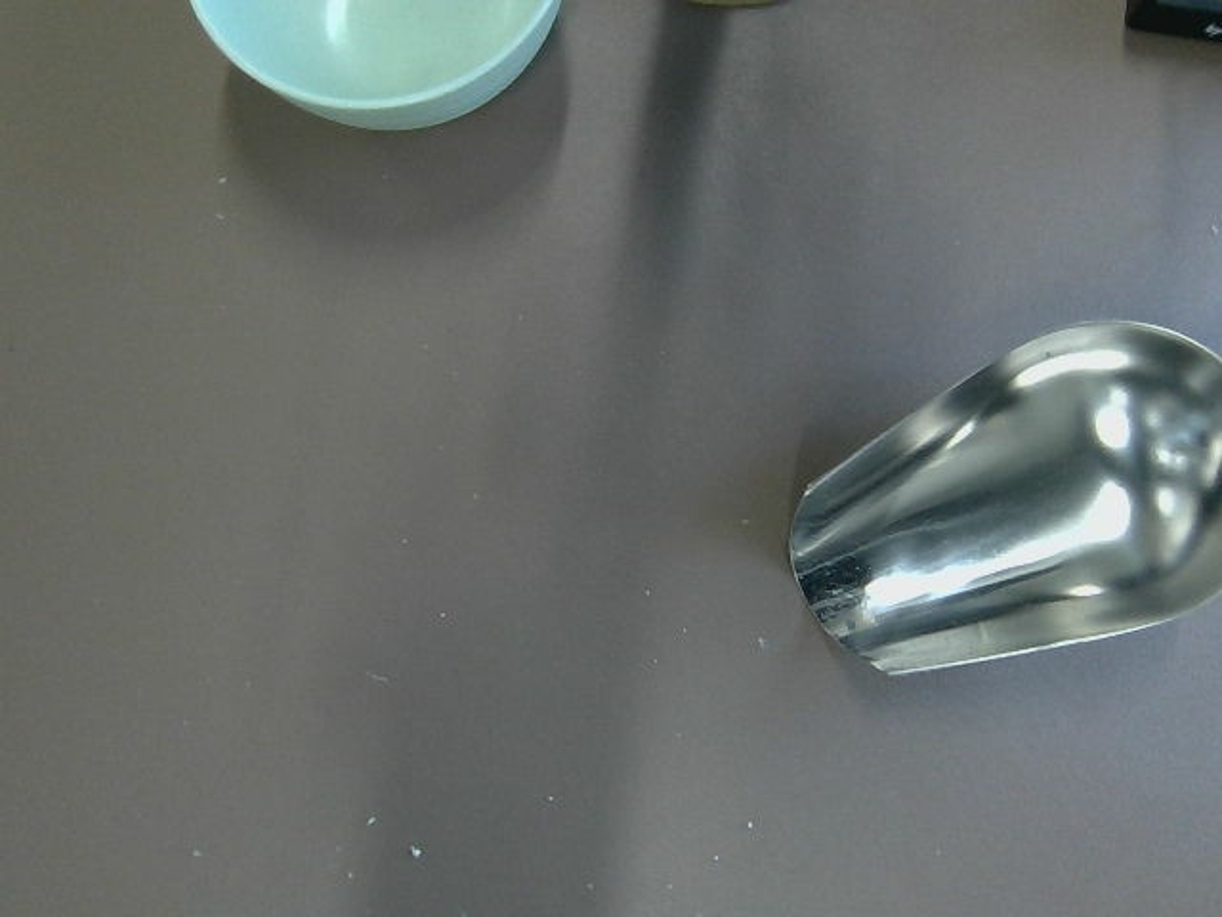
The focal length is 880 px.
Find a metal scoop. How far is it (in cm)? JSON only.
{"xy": [1011, 505], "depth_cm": 28.6}
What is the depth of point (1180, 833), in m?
0.302
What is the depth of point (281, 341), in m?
0.333
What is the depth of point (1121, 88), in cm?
32.7
